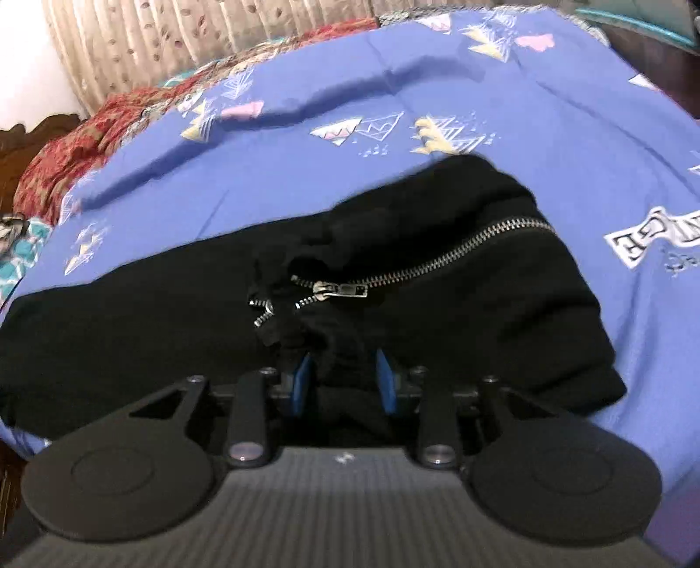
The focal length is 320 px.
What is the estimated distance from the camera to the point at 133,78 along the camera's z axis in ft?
3.559

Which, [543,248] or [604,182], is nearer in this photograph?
[543,248]

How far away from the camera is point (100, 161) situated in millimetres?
803

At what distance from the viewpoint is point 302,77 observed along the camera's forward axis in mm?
553

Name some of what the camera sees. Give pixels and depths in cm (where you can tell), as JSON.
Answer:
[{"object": "printed curtain", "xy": [153, 39], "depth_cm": 96.0}, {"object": "silver zipper", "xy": [418, 271]}, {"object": "pants", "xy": [460, 279], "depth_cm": 14.1}, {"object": "red patterned blanket", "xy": [88, 135], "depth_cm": 77.1}]

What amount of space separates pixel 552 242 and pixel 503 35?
0.637 m

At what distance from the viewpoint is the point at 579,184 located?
23.1 cm

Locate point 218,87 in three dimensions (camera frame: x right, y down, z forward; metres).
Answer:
(-0.301, -0.449, 0.627)

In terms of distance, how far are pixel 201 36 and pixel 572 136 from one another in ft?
4.694

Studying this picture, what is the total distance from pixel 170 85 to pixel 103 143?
0.457m

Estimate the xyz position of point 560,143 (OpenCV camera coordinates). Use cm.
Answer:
(24.8, -15.3, 28.7)

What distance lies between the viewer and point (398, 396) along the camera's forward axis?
8.8 cm

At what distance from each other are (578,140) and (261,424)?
0.412 meters

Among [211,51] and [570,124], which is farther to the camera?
[211,51]

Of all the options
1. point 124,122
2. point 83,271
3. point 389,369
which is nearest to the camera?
point 389,369

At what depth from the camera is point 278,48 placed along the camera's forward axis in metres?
0.787

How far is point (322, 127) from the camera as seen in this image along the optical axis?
507 millimetres

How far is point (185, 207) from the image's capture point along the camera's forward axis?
0.454 meters
